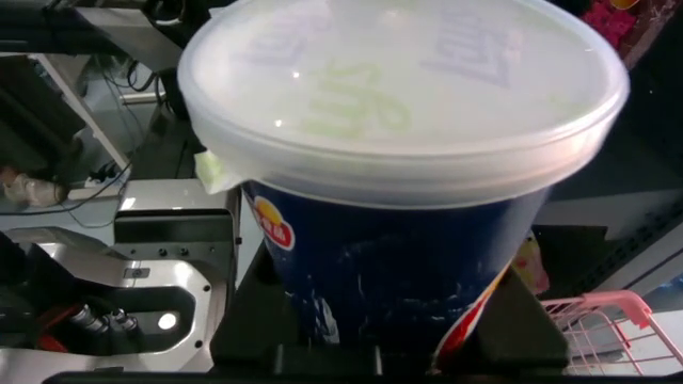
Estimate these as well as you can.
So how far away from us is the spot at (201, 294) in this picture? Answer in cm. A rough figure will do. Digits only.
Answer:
37
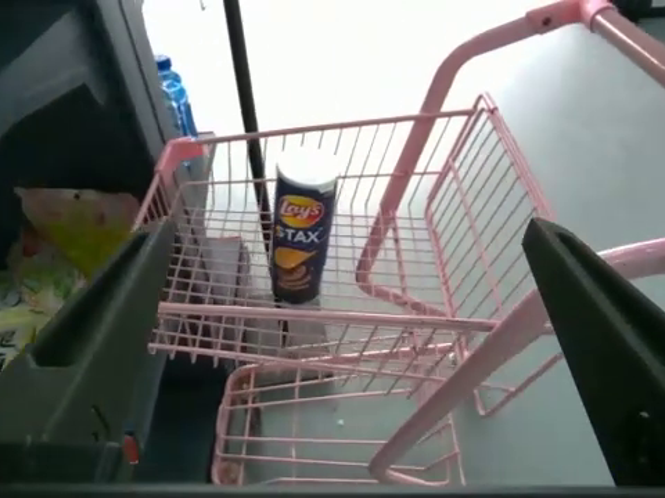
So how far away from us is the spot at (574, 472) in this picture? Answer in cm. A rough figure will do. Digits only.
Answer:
103
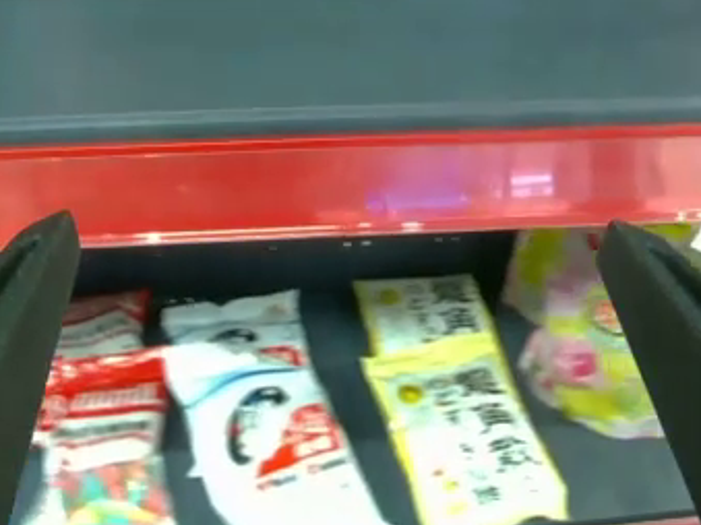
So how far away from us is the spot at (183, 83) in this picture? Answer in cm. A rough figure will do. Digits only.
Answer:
27
